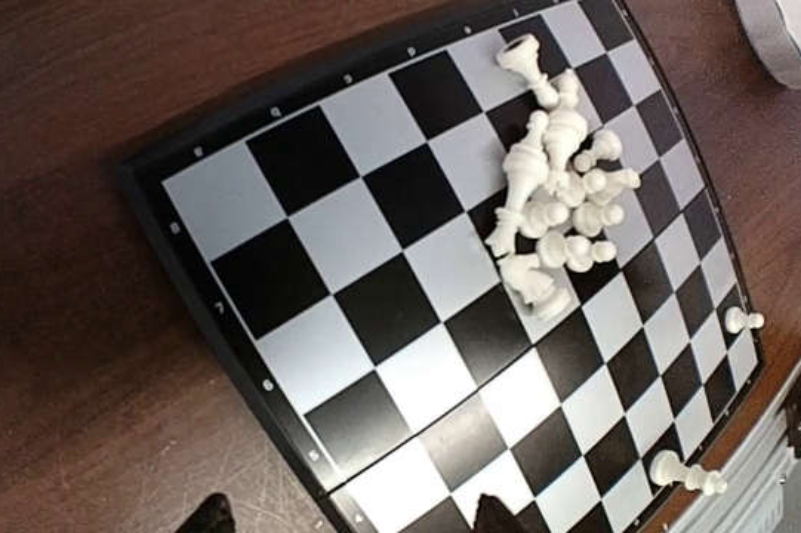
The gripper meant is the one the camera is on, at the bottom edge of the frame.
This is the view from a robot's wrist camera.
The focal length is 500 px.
### Align with the board @ 317,215: left or right?
That's left.

### How far off is the board @ 317,215 from whoever took this picture?
Estimated at 17.8 cm.

### How much do I need to move up or down, in my own frame, to center the gripper on the board @ 317,215?
2.9 cm up relative to the gripper axis.

